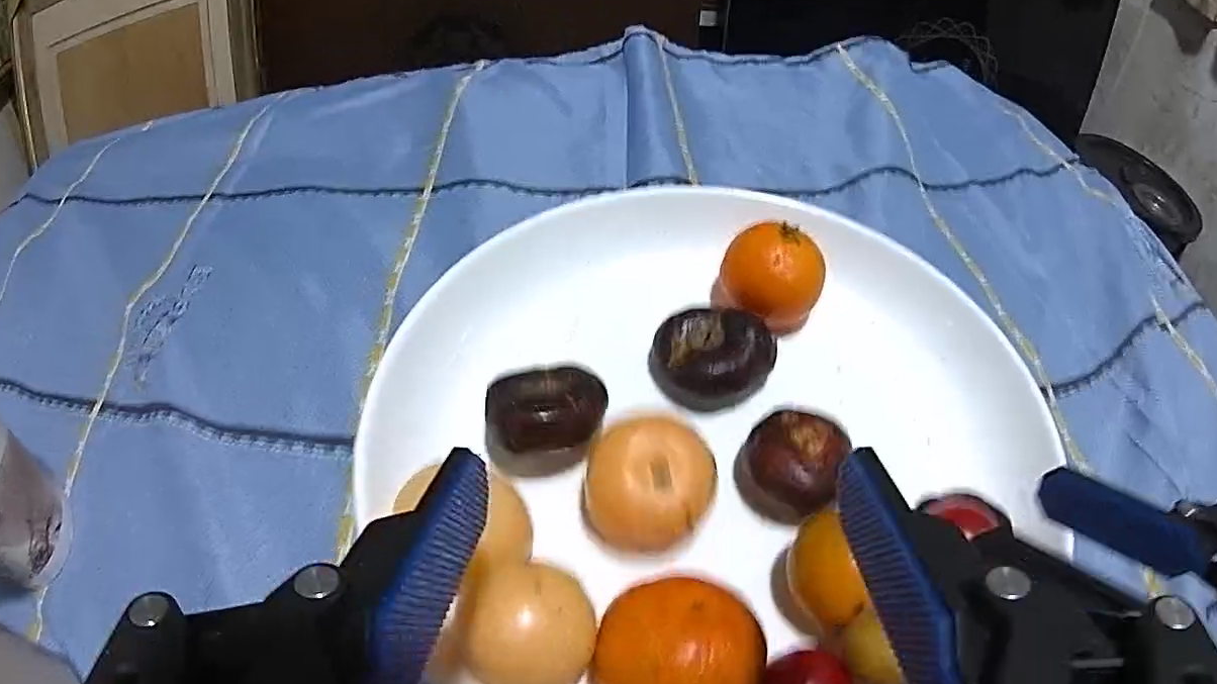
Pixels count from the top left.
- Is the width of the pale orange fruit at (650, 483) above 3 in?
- no
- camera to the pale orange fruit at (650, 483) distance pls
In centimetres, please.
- Somewhere near 18.2 cm.
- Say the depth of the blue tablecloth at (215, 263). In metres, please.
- Close to 0.273 m.
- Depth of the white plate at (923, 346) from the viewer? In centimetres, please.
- Close to 25.9 cm.
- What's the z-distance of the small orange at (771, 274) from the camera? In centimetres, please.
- 24.8 cm.
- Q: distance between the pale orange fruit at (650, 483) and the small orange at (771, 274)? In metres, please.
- Looks like 0.104 m.
